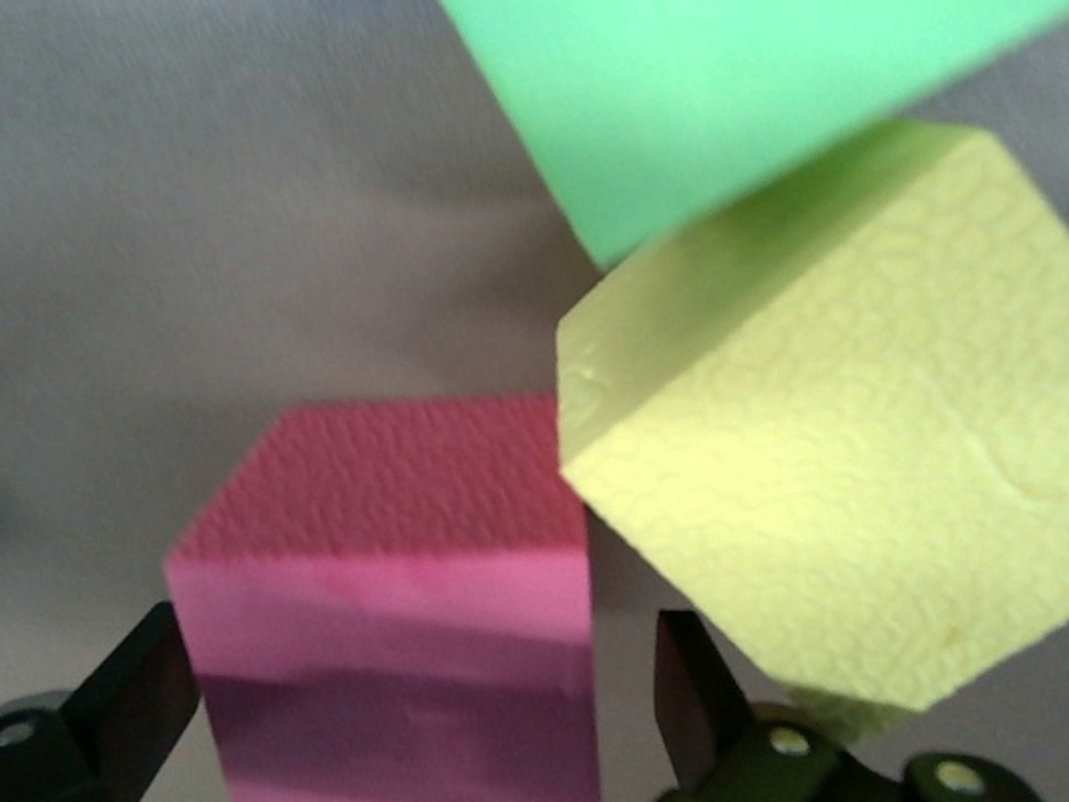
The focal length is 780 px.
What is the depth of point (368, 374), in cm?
16.1
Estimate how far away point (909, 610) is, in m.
0.093
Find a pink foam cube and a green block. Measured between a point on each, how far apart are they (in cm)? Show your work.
Pink foam cube: at (382, 581), depth ≈ 10.7 cm
Green block: at (678, 29), depth ≈ 7.8 cm
Offset across the image ≈ 7.2 cm
Depth offset = 10.7 - 7.8 = 2.9 cm
Distance = √(offset across the image² + depth offset²) = √(7.2² + 2.9²) = 7.8 cm
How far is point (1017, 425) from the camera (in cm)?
8.4
